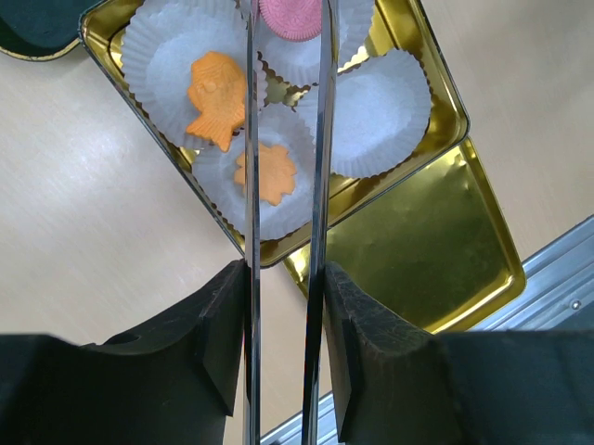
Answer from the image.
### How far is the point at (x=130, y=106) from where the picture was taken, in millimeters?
195 millimeters

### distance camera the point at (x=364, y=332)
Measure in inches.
3.0 inches

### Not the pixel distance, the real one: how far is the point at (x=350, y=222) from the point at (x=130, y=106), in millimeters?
177 millimeters

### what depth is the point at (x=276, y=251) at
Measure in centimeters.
25.3 centimeters

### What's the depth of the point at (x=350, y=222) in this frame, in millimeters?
295 millimeters

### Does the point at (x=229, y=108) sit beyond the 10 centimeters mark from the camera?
Yes

